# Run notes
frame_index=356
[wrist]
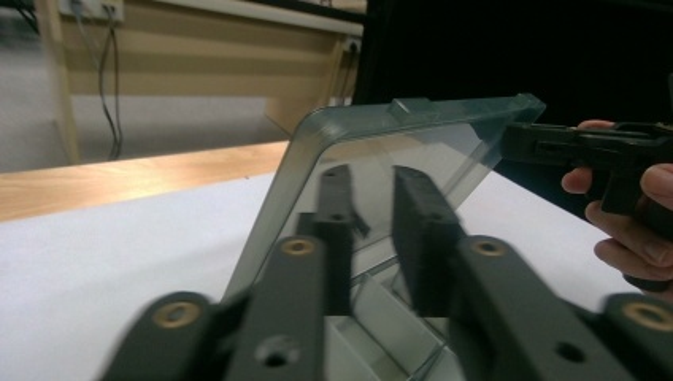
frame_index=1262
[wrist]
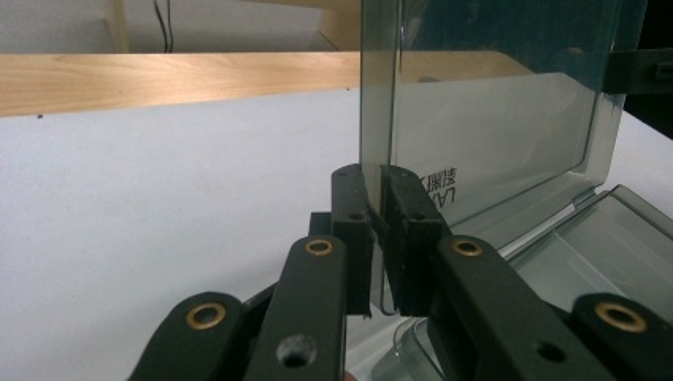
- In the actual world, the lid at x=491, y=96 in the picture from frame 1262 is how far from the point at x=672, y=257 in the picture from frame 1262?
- 5.8 inches
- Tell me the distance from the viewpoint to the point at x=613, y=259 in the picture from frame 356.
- 9.9 inches
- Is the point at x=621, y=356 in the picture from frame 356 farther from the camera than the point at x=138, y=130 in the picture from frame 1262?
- nope
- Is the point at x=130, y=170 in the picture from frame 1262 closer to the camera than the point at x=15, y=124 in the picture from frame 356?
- yep
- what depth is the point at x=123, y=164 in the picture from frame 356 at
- 14.6 inches
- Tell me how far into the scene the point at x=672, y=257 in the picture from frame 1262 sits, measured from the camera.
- 7.8 inches
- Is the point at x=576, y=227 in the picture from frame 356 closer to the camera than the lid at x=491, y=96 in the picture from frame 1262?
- nope
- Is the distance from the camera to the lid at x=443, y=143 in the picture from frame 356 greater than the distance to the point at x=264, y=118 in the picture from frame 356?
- nope
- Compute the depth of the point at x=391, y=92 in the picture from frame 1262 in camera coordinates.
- 3.7 inches
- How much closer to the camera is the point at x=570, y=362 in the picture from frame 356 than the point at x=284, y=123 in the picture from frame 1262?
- 7.2 inches
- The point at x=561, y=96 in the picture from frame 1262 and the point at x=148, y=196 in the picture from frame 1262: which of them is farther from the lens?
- the point at x=561, y=96 in the picture from frame 1262
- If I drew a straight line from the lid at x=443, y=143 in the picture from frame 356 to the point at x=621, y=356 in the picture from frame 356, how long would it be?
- 5.6 inches
